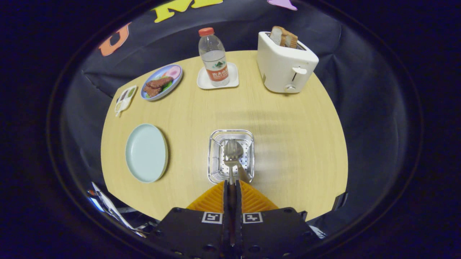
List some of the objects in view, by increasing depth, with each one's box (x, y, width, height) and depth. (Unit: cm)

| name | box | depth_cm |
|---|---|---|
| plastic water bottle | [198, 27, 31, 59] | 19.5 |
| white toaster | [257, 32, 62, 61] | 21.5 |
| silver wire basket | [207, 130, 47, 54] | 27.1 |
| light blue plate | [125, 124, 43, 59] | 29.3 |
| white square tray | [197, 62, 42, 28] | 36.3 |
| blue plate | [140, 64, 43, 37] | 39.5 |

